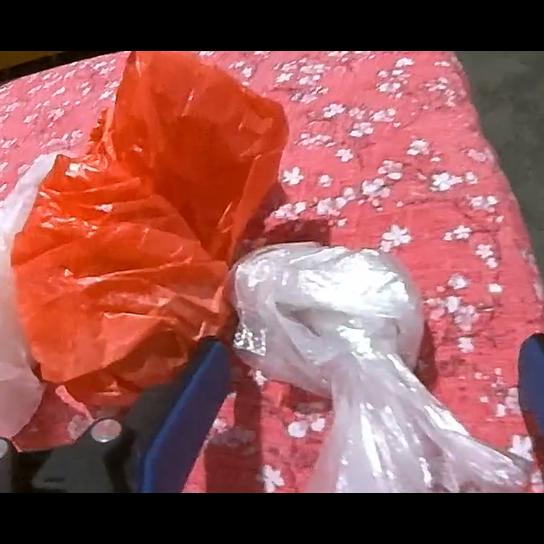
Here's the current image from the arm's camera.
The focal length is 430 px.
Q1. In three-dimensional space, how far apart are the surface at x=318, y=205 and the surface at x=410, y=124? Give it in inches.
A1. 2.7 inches

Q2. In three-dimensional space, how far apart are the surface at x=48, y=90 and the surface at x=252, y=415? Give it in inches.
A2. 12.3 inches

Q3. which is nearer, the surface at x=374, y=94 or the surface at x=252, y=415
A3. the surface at x=252, y=415

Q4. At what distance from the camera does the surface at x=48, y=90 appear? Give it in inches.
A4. 11.9 inches

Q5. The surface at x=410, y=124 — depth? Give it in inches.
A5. 7.8 inches

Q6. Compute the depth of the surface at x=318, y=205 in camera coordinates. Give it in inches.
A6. 6.8 inches

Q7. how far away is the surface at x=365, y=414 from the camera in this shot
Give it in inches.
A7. 3.8 inches

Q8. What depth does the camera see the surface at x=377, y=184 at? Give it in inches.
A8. 6.9 inches

